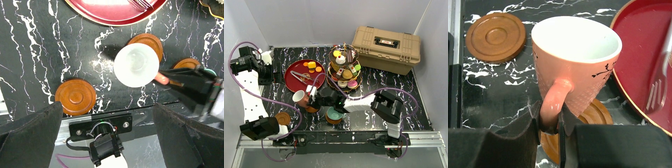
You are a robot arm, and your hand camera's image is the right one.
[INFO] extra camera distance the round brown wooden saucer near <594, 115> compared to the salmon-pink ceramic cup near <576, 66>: 12 centimetres
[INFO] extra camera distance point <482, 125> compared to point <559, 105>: 12 centimetres
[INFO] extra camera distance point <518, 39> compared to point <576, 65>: 17 centimetres
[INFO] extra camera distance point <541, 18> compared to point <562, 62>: 20 centimetres
